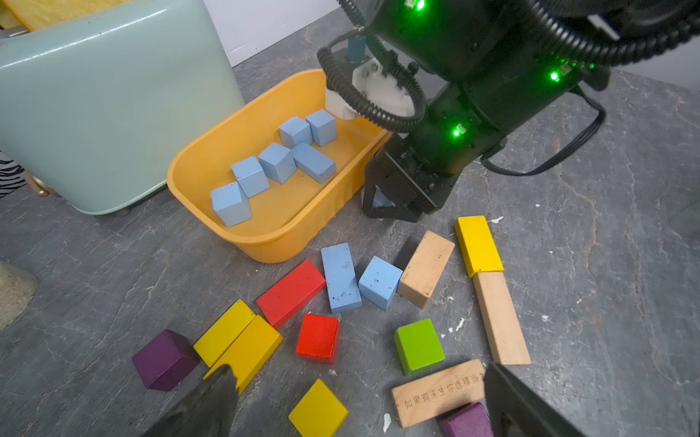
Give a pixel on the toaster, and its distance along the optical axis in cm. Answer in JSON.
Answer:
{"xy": [104, 103], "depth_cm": 25.4}

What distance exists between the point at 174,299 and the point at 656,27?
1.227 ft

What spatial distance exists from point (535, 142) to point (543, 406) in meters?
0.387

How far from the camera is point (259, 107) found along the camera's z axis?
334 mm

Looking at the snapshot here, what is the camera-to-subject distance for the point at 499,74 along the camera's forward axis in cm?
15.0

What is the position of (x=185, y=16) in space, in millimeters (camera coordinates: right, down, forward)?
(-162, -187, 269)

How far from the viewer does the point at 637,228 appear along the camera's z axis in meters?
0.280

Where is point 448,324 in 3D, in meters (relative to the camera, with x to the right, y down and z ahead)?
(0.090, 0.091, 0.240)

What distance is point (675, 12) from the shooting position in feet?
0.335

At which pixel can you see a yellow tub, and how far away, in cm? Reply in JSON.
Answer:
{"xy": [268, 244], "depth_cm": 23.4}

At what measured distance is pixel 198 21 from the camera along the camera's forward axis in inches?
11.00

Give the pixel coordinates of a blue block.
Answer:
[379, 199]

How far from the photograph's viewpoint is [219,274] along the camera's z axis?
11.06 inches

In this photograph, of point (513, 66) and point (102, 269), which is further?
point (102, 269)

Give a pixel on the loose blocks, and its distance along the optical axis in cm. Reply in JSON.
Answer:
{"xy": [316, 336], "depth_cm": 21.3}

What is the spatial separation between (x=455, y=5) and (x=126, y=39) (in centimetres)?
28.2

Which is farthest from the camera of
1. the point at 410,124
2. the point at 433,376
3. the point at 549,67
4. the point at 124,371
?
the point at 124,371

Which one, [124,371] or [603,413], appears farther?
[124,371]

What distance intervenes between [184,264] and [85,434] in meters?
0.138

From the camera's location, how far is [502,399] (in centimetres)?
8.0

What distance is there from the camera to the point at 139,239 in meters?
0.309
